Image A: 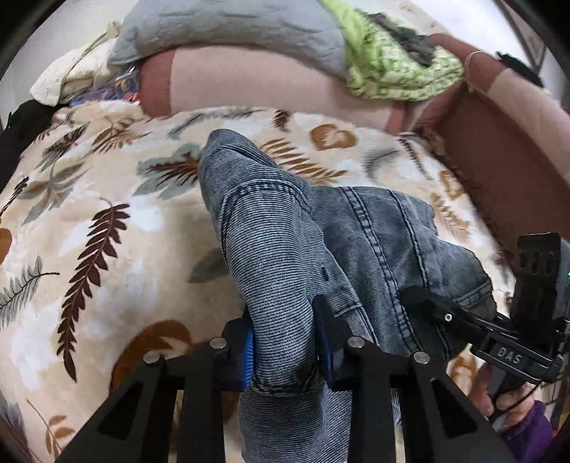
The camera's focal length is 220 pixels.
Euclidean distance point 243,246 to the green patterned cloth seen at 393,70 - 558 millimeters
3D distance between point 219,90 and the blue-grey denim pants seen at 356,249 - 502 millimeters
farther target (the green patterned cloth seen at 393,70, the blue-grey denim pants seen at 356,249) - the green patterned cloth
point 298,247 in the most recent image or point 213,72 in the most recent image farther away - point 213,72 in the most recent image
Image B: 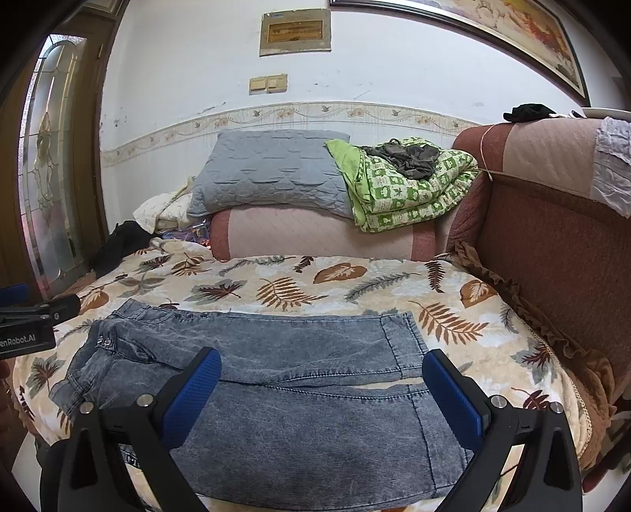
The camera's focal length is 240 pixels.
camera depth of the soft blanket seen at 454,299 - 531 millimeters
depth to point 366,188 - 650 millimeters
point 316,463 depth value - 209 millimeters
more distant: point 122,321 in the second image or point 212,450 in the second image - point 122,321 in the second image
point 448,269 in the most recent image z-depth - 697 millimeters
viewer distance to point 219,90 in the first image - 436 millimeters
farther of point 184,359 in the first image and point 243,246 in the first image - point 243,246 in the first image
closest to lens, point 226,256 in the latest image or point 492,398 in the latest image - point 492,398 in the latest image
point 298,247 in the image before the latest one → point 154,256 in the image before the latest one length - 184 millimeters
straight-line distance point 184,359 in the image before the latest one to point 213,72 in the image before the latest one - 558 millimeters
